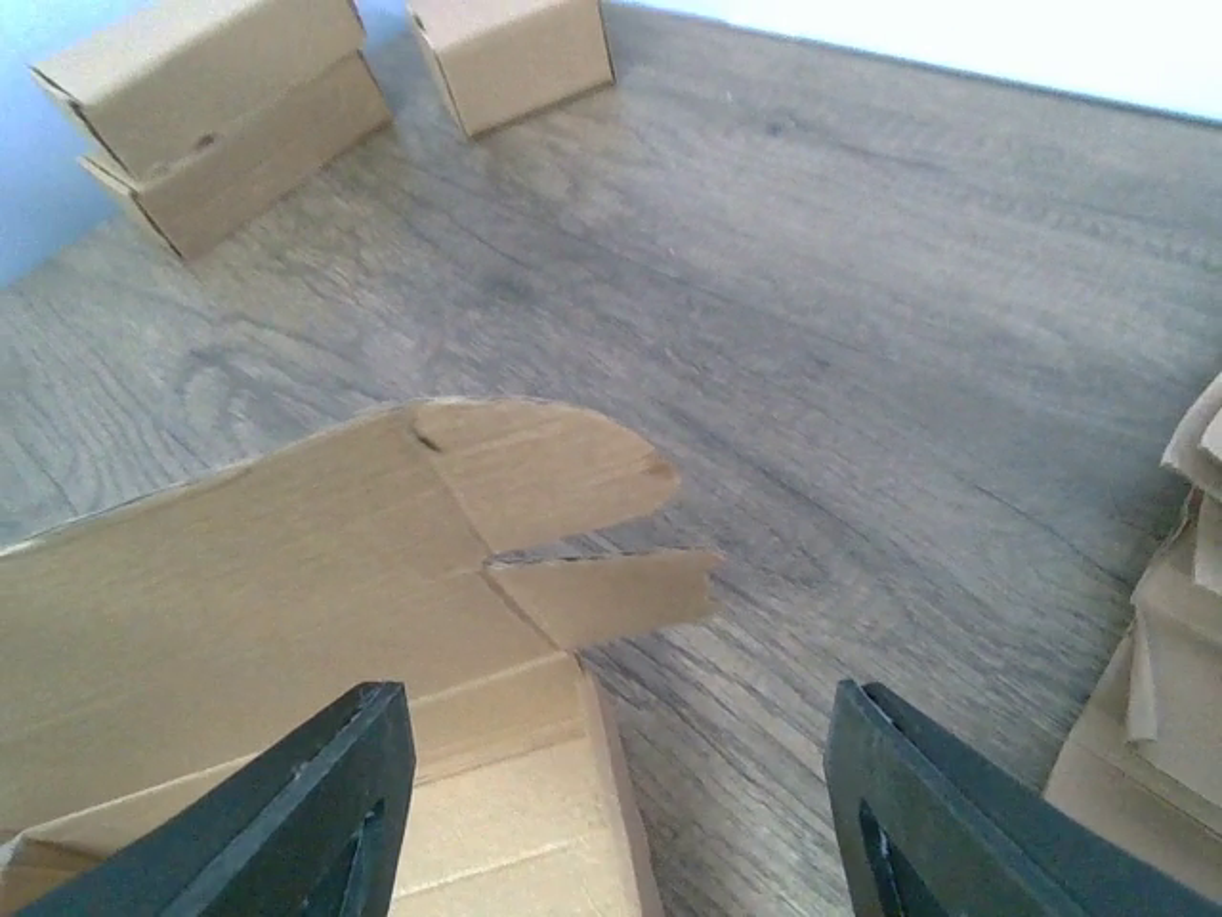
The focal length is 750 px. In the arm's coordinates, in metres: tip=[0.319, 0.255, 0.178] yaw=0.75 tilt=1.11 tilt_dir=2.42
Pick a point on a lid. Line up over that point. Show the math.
Lid: at (251, 595)
Going straight down, the gripper lands at: (715, 903)
Offset right in the image: about -0.071 m
Offset up in the image: about 0.031 m
Image right, in the arm's axes = (cos(yaw), sin(yaw)) = (cos(0.75), sin(0.75)) = (0.732, 0.682)
Image up, in the arm's axes = (-sin(yaw), cos(yaw)) = (-0.682, 0.732)
Move = offset right * image right + offset up * image up = -0.071 * (0.732, 0.682) + 0.031 * (-0.682, 0.732) = (-0.073, -0.026) m
Target = tip + move = (0.319, 0.255) + (-0.073, -0.026) = (0.246, 0.229) m
Length of the move = sqrt((-0.073)^2 + (-0.026)^2) = 0.077 m
Lined up to begin with (within 0.02 m)? 0.077 >= 0.02, so no
